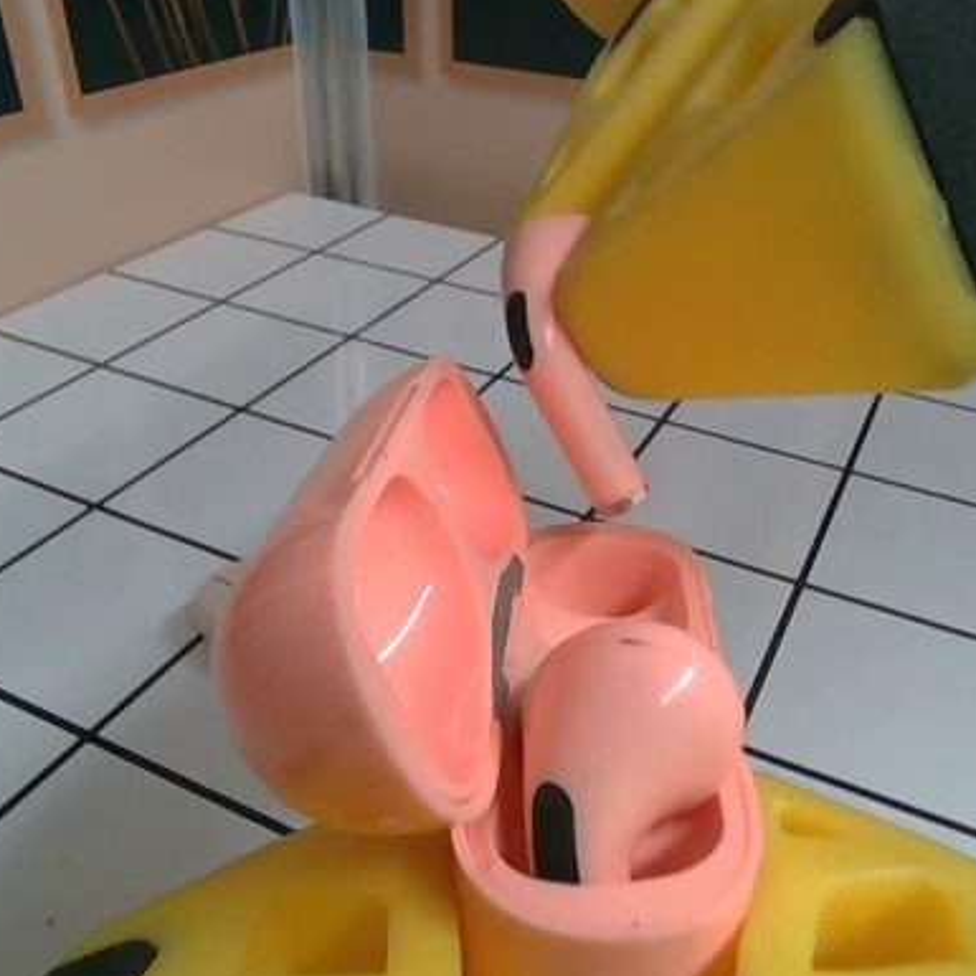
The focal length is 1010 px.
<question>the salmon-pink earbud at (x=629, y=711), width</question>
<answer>1.5 cm.</answer>
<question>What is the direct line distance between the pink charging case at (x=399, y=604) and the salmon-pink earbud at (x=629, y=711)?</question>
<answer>1.7 cm.</answer>
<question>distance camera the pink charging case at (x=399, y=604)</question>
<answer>6.9 cm.</answer>
